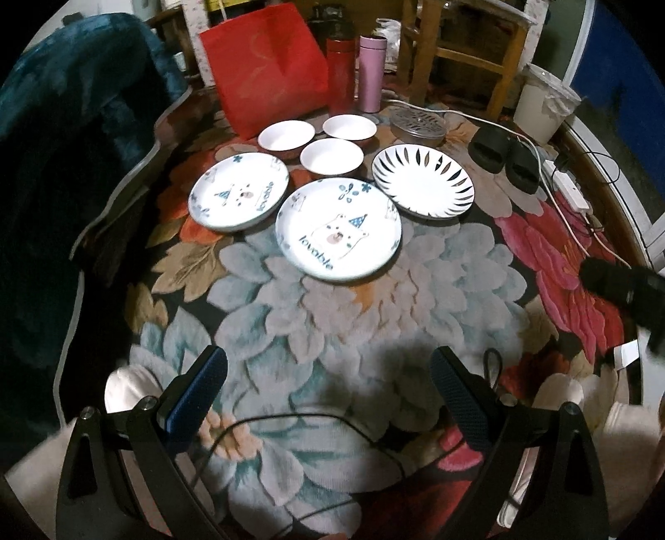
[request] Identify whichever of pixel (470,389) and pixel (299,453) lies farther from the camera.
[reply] Pixel (299,453)
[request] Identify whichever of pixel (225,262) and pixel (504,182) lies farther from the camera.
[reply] Pixel (504,182)
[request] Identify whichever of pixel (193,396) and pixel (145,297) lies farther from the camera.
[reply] Pixel (145,297)
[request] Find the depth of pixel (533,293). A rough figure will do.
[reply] Approx. 35 centimetres
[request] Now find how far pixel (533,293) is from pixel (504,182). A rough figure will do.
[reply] Approx. 28 centimetres
